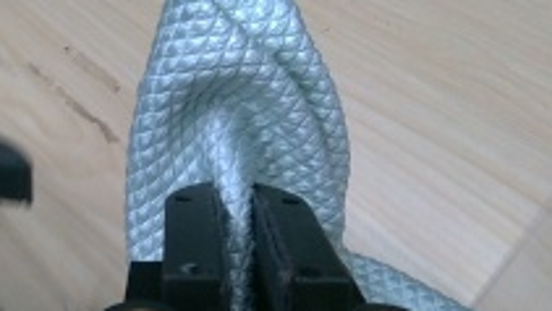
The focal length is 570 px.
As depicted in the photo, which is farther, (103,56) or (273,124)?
(103,56)

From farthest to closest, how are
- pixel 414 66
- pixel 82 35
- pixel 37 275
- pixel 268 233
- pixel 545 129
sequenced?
pixel 82 35
pixel 414 66
pixel 545 129
pixel 37 275
pixel 268 233

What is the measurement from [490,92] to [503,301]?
0.113 m

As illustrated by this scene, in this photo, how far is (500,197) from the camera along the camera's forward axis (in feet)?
0.899

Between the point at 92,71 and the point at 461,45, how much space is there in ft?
0.680

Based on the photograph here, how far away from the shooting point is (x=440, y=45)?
0.331 m

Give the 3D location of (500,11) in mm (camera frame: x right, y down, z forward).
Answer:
(121, -79, 345)

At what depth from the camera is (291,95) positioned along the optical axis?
0.322 feet

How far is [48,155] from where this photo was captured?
29.6 cm

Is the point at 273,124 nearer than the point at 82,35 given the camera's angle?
Yes

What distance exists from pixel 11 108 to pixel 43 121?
0.082 ft

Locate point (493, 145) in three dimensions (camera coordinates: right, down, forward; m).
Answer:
(0.100, -0.004, 0.291)

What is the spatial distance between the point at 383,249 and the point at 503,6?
17.0cm

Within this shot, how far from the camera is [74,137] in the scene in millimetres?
303

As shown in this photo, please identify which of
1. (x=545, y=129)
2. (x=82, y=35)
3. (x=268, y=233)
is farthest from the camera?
(x=82, y=35)

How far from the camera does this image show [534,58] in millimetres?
323

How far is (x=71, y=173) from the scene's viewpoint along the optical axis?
288 mm

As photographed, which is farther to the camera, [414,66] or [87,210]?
[414,66]

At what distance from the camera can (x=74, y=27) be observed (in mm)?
356

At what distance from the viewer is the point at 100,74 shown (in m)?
0.330

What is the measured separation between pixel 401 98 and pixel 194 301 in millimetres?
254

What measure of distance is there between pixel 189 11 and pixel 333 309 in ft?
0.187

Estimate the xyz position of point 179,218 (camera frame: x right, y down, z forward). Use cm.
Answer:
(-1.5, 1.0, 8.7)
